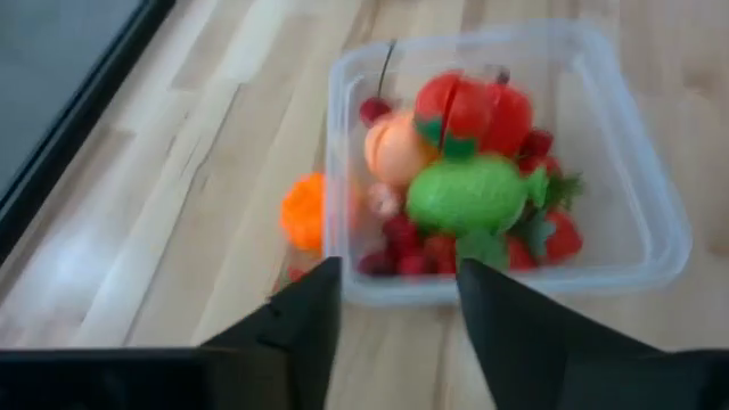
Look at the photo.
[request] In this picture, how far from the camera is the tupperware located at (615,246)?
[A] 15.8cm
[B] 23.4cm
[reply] [B] 23.4cm
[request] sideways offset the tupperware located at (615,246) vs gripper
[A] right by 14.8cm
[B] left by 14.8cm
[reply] [A] right by 14.8cm
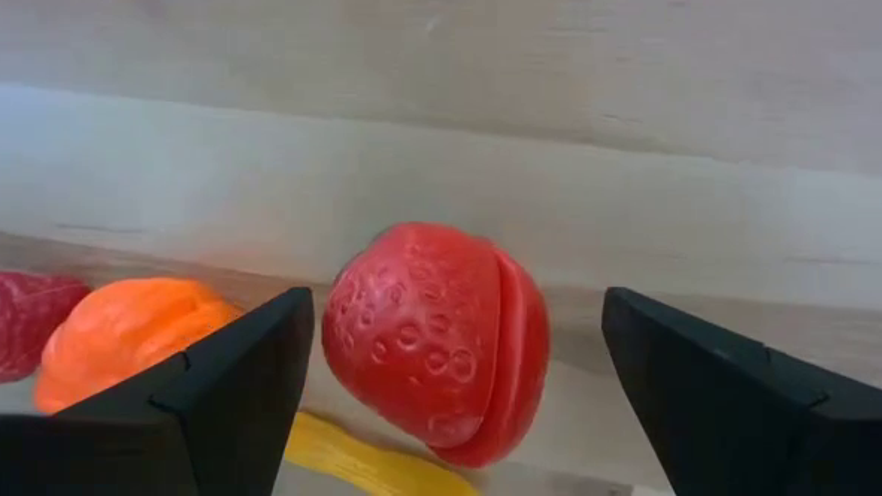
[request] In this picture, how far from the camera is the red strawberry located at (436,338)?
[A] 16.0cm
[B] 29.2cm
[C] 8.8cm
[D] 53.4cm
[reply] [C] 8.8cm
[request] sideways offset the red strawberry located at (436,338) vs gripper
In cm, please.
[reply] Left by 0.9cm
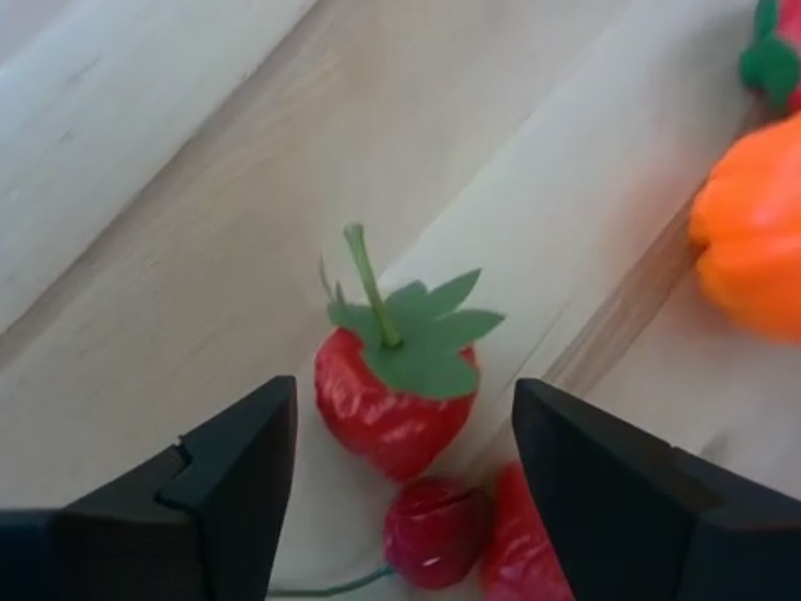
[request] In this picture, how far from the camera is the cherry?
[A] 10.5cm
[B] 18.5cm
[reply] [A] 10.5cm
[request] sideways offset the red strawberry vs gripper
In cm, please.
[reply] Left by 0.3cm
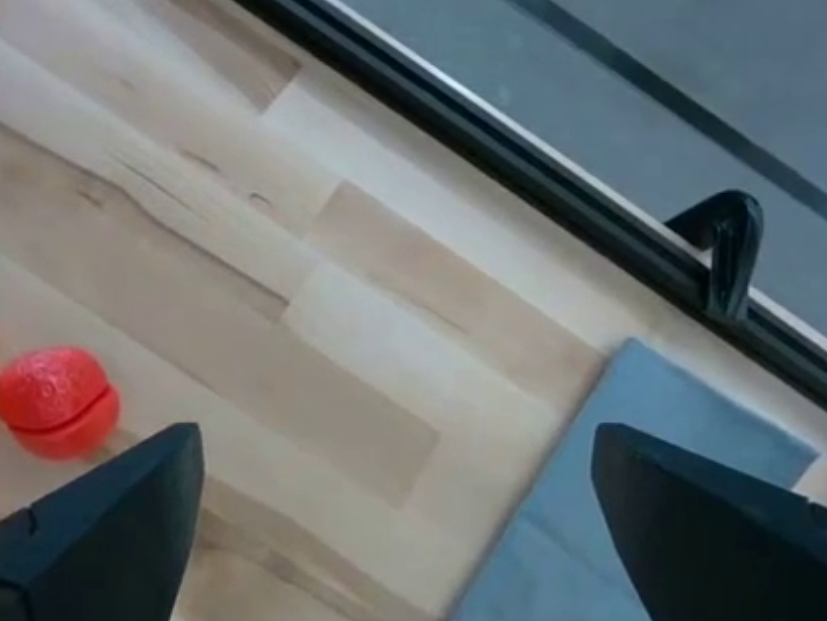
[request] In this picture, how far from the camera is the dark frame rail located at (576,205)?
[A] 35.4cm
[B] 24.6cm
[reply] [A] 35.4cm
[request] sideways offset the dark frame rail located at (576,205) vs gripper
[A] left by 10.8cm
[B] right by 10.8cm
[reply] [B] right by 10.8cm
